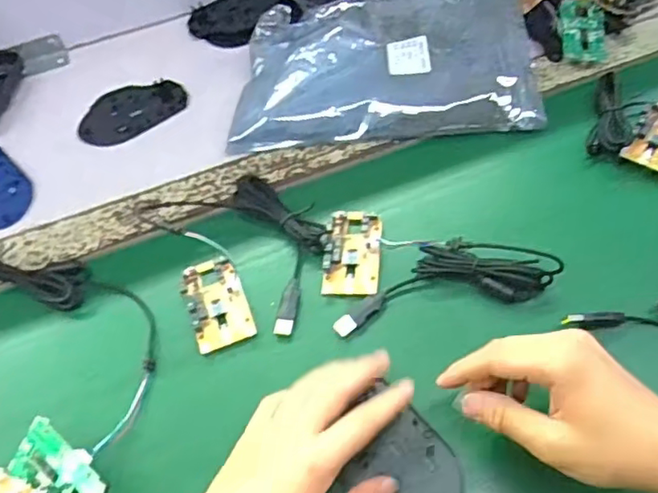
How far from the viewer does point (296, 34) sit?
630mm

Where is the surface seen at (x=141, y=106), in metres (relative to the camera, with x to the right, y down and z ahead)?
(-0.195, -0.146, 0.636)

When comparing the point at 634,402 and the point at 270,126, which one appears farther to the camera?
the point at 270,126

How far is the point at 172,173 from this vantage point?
0.582 meters

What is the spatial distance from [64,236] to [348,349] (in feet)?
0.915

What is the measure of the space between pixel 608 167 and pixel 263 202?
0.318 m

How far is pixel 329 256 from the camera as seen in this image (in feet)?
1.636

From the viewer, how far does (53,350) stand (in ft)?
1.592

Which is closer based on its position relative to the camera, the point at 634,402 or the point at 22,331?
the point at 634,402

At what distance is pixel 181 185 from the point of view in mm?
570

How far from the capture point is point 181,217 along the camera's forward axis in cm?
54.5

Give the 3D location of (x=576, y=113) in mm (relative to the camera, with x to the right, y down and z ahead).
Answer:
(238, -128, 569)

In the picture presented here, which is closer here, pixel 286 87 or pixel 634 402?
pixel 634 402

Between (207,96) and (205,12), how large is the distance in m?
0.142

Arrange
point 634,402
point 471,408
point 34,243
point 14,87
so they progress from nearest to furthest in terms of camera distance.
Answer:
point 634,402, point 471,408, point 34,243, point 14,87

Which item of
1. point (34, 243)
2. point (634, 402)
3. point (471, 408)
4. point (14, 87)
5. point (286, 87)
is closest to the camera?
point (634, 402)

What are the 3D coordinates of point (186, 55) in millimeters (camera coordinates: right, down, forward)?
(-159, -214, 682)

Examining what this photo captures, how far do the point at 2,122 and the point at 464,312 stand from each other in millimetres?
512

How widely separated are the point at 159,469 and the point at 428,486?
7.40 inches

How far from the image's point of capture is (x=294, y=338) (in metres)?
0.476

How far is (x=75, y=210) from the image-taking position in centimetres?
56.5

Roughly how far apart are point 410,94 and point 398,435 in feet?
1.101

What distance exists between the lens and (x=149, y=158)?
0.595m
